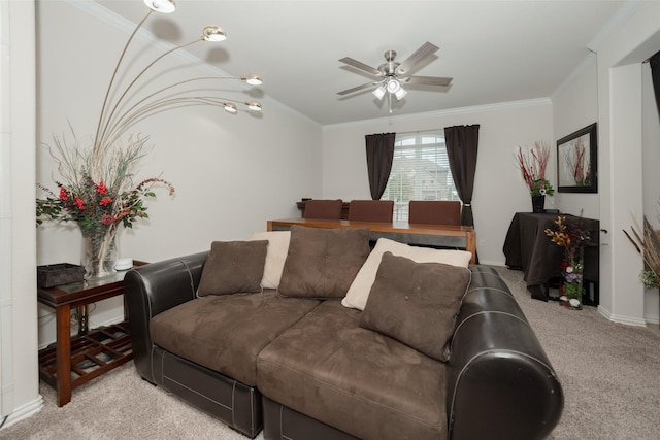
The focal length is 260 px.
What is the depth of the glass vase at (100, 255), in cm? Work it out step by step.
Edges: (100, 225), (100, 278)
True size ≈ 37.1 cm
Size in the image = 278 - 225 = 53 px
Depth = focal length · true size / size in the image = 260 · 37.1 / 53 = 182.0 cm
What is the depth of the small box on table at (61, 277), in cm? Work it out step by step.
Edges: (37, 277), (85, 272)
True size ≈ 29.8 cm
Size in the image = √((85 - 37)² + (277 - 272)²) = 48 px
Depth = focal length · true size / size in the image = 260 · 29.8 / 48 = 161.4 cm
